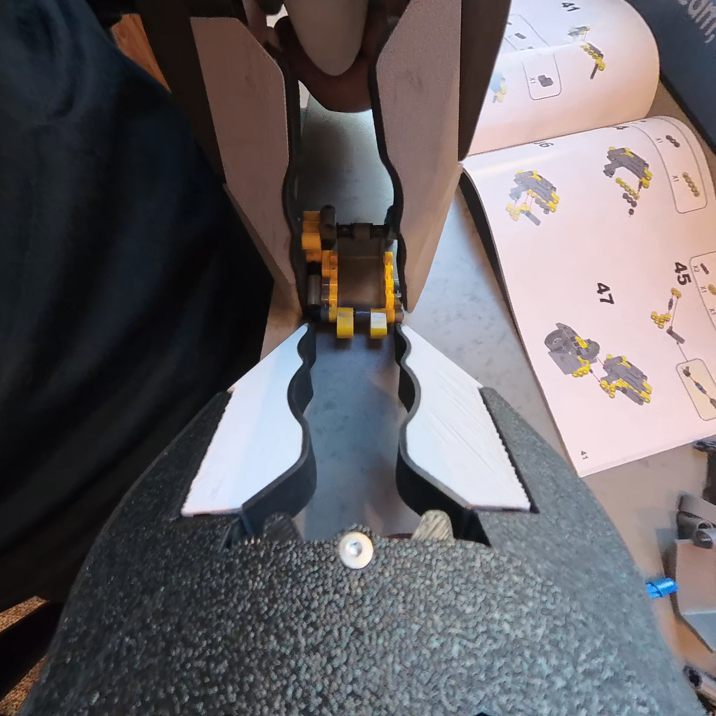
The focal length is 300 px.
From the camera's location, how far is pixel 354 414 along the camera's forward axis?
0.146 meters

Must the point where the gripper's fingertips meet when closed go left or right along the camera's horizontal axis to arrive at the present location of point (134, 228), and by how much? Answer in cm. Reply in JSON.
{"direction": "left", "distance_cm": 9.5}

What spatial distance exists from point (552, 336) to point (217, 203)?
0.191m

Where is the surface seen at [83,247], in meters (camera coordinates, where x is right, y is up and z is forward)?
(-0.104, 0.042, 0.114)

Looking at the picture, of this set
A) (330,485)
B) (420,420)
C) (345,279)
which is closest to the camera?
(420,420)

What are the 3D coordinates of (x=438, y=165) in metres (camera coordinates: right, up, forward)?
(0.028, 0.066, 0.103)

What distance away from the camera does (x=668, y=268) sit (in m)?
0.161

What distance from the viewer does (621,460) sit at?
14.4 cm

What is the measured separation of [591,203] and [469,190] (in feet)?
0.206

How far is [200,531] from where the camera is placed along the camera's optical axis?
0.058 meters

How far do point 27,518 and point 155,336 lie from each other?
0.084 m

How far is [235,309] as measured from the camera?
161mm

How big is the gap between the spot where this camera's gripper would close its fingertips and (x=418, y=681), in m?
0.127

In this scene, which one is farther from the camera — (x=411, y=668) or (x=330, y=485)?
(x=330, y=485)

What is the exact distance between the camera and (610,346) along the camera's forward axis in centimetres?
15.5

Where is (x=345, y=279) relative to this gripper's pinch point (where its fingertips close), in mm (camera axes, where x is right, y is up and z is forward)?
(-6, 28, 7)

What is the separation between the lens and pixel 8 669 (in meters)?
0.232

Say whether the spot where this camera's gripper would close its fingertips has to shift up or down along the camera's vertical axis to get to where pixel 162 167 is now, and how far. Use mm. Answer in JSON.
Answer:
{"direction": "up", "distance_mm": 76}

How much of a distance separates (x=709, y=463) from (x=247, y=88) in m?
0.247

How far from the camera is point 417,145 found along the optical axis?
0.100 metres

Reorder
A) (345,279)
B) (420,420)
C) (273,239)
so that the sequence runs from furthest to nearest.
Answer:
1. (345,279)
2. (273,239)
3. (420,420)

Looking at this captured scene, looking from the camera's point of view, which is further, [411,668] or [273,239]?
[273,239]

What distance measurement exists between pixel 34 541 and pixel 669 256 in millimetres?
338

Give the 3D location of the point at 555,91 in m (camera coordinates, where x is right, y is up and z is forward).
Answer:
(0.112, 0.151, 0.170)

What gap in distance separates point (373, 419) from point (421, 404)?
2.39 inches

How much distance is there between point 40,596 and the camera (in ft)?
0.547

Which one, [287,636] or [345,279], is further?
[345,279]
